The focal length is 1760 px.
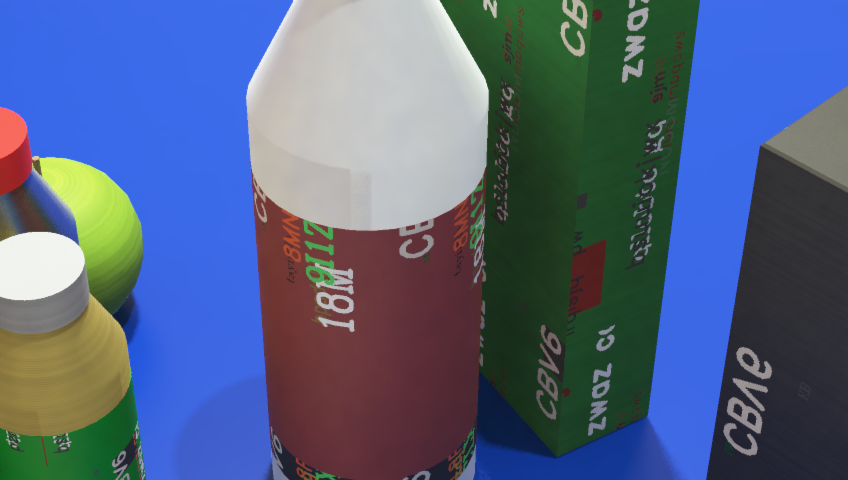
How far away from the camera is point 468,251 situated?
1.692 ft

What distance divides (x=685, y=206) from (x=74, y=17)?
298 mm

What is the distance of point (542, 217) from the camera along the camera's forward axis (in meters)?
0.553

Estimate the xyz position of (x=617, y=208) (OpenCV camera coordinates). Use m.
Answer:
(0.059, -0.010, 0.542)

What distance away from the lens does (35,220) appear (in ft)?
1.773

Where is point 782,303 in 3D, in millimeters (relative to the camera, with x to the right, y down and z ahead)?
(97, 17, 476)

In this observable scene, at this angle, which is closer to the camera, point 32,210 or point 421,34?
point 421,34

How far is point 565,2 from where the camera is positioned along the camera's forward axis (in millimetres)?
498

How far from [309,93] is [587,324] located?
14.2 centimetres

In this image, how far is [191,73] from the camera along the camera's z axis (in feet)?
2.550

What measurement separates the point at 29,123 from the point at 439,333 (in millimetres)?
292

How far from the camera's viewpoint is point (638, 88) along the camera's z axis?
0.516 m

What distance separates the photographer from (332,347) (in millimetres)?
520

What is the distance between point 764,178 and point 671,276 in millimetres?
218

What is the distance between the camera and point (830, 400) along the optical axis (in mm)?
480

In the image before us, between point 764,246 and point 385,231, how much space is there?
103mm

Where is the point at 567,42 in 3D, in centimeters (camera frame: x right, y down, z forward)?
(4.1, -5.6, 50.4)

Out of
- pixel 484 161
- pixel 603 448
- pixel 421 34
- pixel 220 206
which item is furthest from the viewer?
pixel 220 206

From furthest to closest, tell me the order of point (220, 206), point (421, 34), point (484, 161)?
1. point (220, 206)
2. point (484, 161)
3. point (421, 34)

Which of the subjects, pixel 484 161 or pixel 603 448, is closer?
pixel 484 161

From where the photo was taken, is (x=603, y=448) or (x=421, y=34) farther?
(x=603, y=448)

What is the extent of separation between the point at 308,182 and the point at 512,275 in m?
0.122

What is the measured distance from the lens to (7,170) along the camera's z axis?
0.527m
